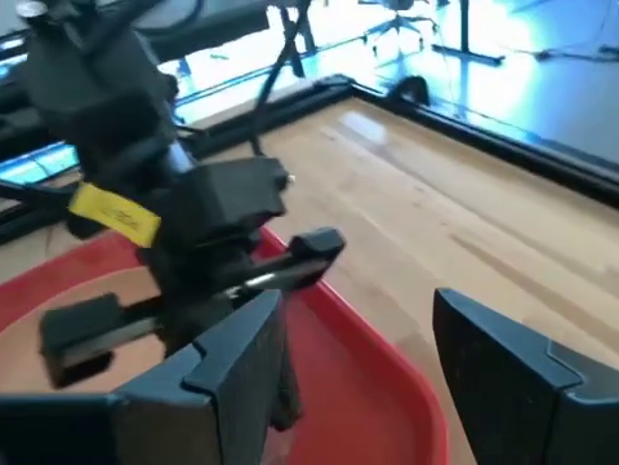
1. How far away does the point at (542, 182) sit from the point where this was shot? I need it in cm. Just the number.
44.9
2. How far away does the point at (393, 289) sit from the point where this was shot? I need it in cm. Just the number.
37.8
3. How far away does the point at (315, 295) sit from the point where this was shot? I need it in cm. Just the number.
37.6
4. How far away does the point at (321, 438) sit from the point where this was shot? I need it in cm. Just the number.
28.6
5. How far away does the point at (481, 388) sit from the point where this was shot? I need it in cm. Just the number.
8.0
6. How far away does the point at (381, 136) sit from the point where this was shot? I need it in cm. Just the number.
61.5
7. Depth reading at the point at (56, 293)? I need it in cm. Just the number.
47.4
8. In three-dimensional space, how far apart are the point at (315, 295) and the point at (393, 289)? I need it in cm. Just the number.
7.1
